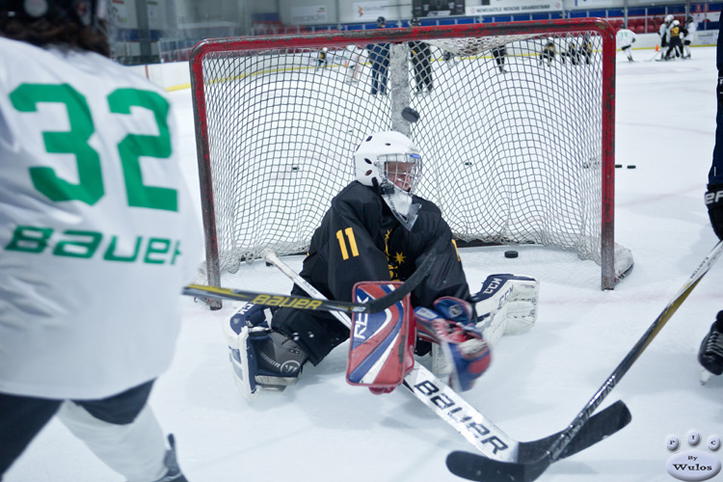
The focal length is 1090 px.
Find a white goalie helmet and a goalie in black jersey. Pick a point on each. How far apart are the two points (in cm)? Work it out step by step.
White goalie helmet: pixel (390, 171), depth: about 395.3 cm
Goalie in black jersey: pixel (378, 254), depth: about 384.4 cm
Difference in the image plane: about 30.3 cm
Depth difference = 395.3 - 384.4 = 10.9 cm
Total distance = sqrt(difference in the image plane^2 + depth difference^2) = sqrt(30.3^2 + 10.9^2) = 32.2 cm
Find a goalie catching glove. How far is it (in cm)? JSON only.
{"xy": [455, 339], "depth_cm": 368.1}
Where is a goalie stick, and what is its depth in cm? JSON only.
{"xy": [467, 411], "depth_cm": 360.0}
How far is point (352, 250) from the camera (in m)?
3.829
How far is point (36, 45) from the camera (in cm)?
245.1
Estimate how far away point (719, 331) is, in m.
3.960
